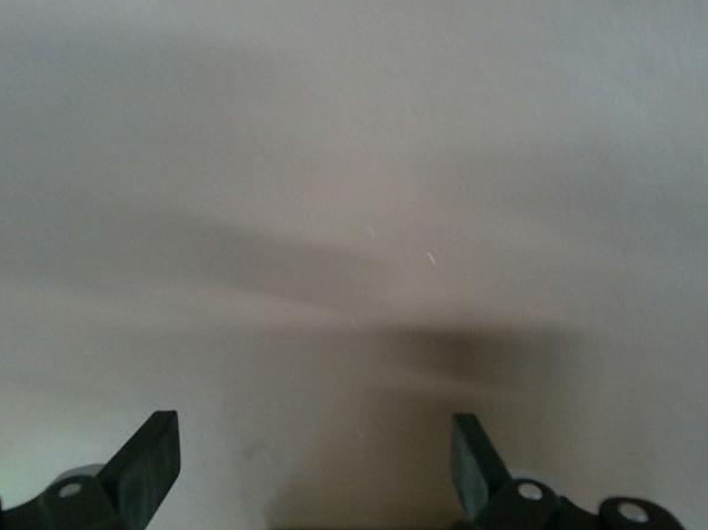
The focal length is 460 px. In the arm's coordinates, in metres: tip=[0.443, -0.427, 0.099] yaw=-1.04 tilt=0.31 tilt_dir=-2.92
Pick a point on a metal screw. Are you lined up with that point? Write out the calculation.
Metal screw: pixel (630, 510)
Spot straight below the gripper: (343, 303)
Offset right in the image ~ 0.076 m
Offset up in the image ~ 0.034 m, after correcting for the viewing angle (in raw pixels, the point is below the landing spot)
Image right, in the arm's axes = (cos(yaw), sin(yaw)) = (cos(-1.04), sin(-1.04)) = (0.506, -0.862)
Image up, in the arm's axes = (-sin(yaw), cos(yaw)) = (0.862, 0.506)
Move = offset right * image right + offset up * image up = 0.076 * (0.506, -0.862) + 0.034 * (0.862, 0.506) = (0.068, -0.048) m
Goal = tip + move = (0.443, -0.427) + (0.068, -0.048) = (0.511, -0.475) m
Length of the move = sqrt(0.068**2 + (-0.048)**2) = 0.083 m
Lined up (within 0.02 m)? 0.083 >= 0.02, so no
